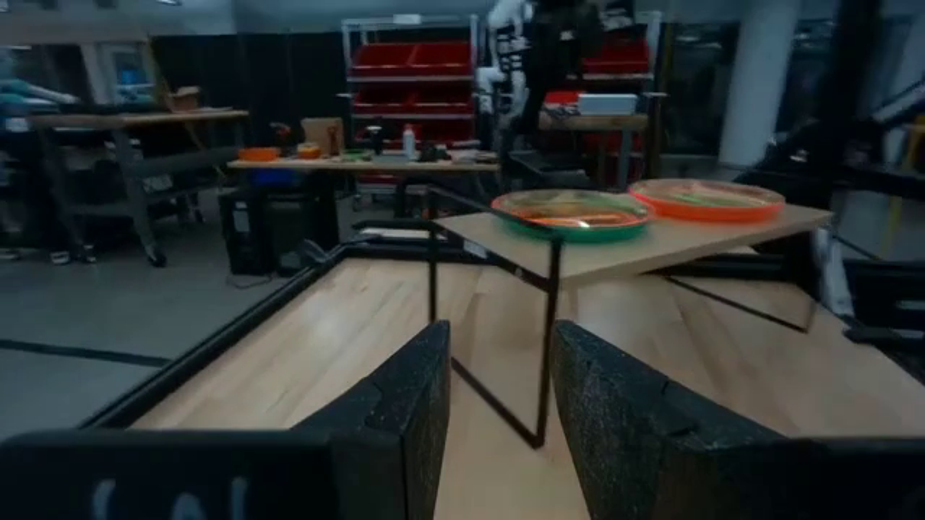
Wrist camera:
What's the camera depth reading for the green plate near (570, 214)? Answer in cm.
48.4
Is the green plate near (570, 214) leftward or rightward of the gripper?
right
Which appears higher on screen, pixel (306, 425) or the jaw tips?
the jaw tips
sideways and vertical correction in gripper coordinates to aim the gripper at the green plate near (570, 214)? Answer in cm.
9.6 to the right and 6.1 down
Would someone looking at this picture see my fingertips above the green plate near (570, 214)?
no
